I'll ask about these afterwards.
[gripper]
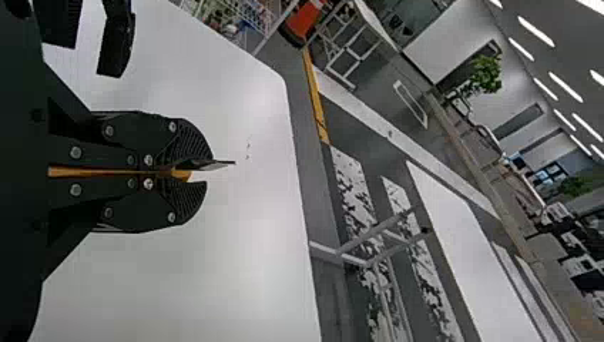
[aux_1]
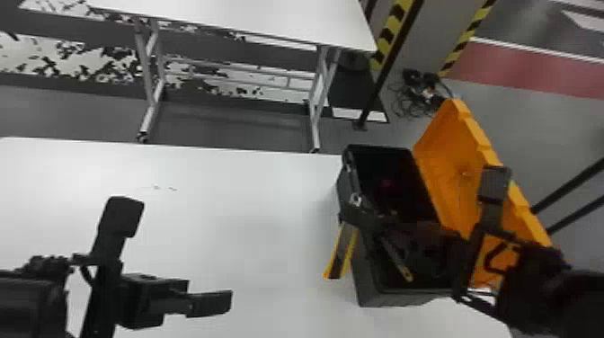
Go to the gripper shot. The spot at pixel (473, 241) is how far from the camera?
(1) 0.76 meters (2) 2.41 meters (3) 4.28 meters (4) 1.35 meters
4
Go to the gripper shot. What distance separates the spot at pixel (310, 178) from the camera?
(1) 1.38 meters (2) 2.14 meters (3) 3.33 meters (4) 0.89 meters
2
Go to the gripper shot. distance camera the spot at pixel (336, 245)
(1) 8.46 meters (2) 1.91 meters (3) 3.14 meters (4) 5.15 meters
2
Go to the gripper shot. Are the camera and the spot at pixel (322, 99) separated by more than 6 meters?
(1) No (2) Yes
1
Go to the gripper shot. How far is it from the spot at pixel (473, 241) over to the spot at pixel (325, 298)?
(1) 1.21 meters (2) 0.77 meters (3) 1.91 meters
2
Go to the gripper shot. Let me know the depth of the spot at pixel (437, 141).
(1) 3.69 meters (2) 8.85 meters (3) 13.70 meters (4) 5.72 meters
4
